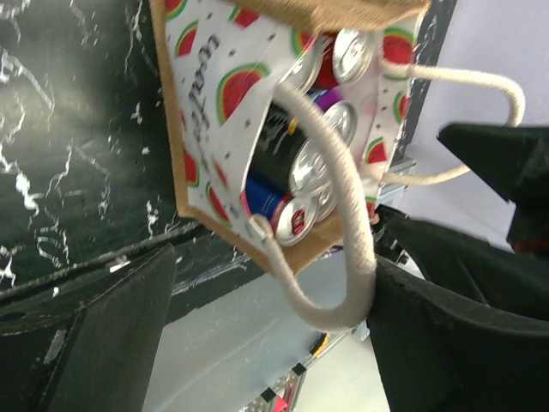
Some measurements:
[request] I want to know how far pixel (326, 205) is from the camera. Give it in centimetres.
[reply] 32.9 cm
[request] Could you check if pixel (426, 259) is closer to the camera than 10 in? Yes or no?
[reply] yes
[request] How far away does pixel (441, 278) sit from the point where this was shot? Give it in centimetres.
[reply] 17.8 cm
